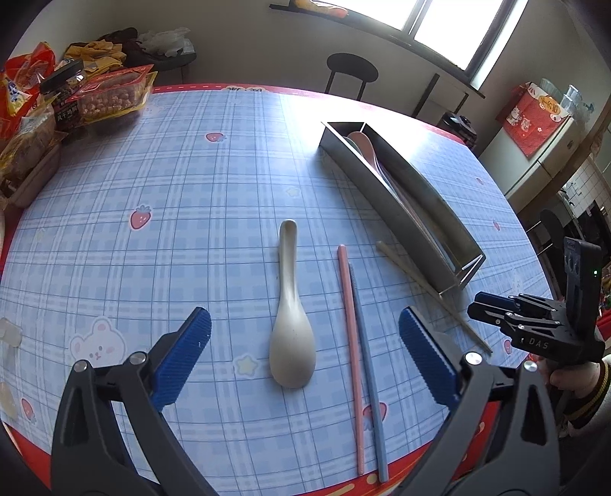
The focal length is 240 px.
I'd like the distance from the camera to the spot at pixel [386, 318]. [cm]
Approx. 21.4 centimetres.

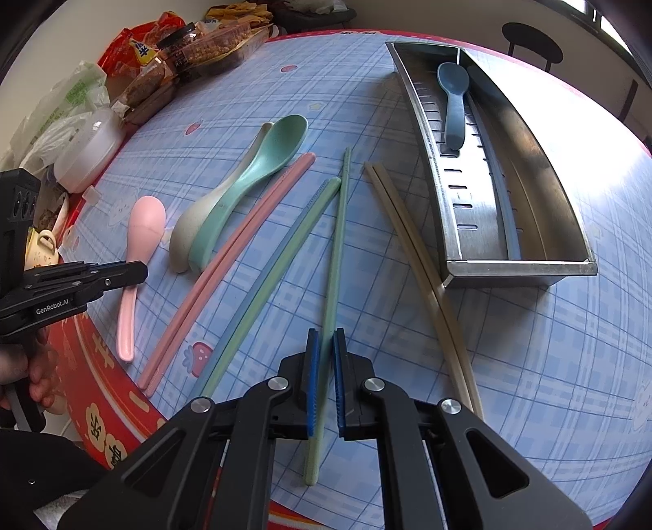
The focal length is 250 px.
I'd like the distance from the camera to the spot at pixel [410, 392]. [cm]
Approx. 11.3 centimetres.

